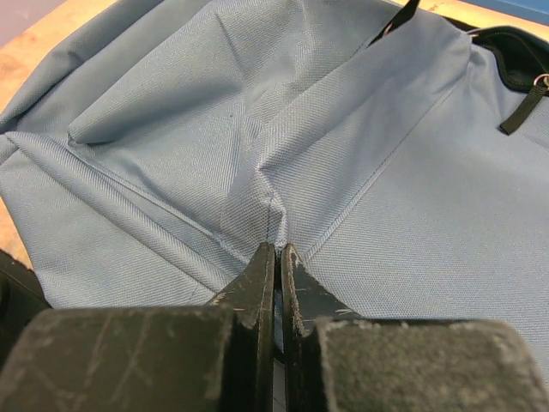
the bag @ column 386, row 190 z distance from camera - 20 centimetres
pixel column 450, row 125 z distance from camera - 23 centimetres
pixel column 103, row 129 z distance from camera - 21 centimetres
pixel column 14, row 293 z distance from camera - 25 centimetres
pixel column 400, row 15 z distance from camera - 21 centimetres
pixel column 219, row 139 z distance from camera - 20 centimetres
